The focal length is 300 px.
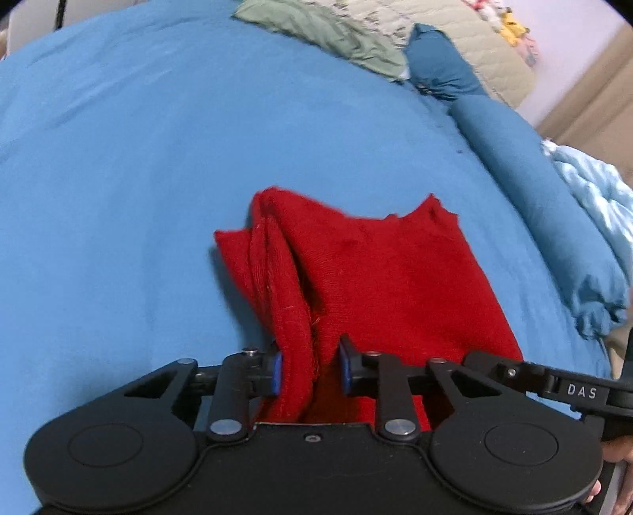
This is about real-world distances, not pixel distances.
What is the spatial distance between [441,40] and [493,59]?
394 millimetres

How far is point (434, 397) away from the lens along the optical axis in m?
0.08

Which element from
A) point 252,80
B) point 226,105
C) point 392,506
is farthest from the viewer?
point 252,80

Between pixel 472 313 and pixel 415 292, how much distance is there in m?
0.05

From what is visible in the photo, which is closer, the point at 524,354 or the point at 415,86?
the point at 524,354

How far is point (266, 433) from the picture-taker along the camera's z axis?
2.25 inches

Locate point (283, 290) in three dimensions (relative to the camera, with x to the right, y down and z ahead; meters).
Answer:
(-0.014, 0.013, 0.147)

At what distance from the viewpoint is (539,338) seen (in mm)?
342

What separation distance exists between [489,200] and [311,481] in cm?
67.7

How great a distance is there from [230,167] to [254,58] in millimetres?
358

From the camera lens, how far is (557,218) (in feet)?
1.70

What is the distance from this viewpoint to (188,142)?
23.2 cm

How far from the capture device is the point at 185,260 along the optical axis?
0.17 metres

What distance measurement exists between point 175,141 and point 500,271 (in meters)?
0.47

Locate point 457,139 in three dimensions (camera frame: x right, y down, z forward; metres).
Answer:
(0.448, -0.385, 0.747)

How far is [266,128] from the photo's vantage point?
0.985 ft

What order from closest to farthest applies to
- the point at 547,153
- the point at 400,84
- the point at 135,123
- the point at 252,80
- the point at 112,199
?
the point at 112,199 → the point at 135,123 → the point at 252,80 → the point at 547,153 → the point at 400,84

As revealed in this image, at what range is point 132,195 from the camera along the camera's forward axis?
0.577 feet

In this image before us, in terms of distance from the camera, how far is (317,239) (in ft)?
0.57

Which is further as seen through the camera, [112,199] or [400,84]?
[400,84]

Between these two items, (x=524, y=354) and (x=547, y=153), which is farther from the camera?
(x=547, y=153)

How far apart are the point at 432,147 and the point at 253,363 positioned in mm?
617

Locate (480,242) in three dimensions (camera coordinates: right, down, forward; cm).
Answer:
(26.4, -3.6, 39.9)
